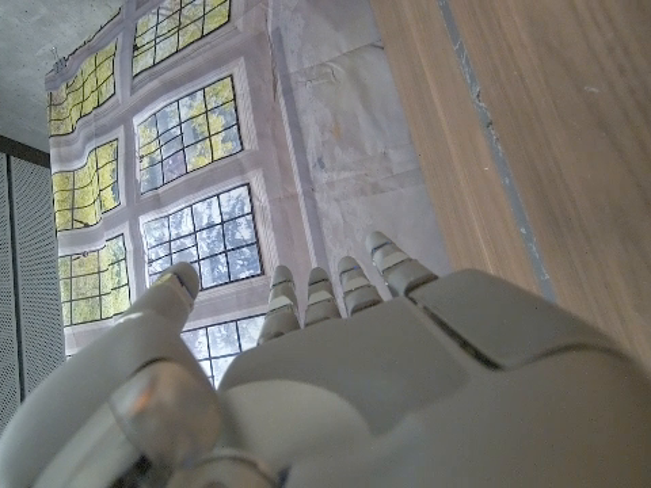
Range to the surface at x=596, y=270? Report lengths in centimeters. roughly 19.5 cm
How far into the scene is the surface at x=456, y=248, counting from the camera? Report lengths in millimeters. roughly 459 mm
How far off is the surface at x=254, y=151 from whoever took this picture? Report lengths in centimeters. roughly 58.3 cm
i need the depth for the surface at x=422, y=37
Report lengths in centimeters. roughly 36.6 cm
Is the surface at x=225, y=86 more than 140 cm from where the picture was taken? nope
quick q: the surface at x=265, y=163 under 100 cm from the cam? yep
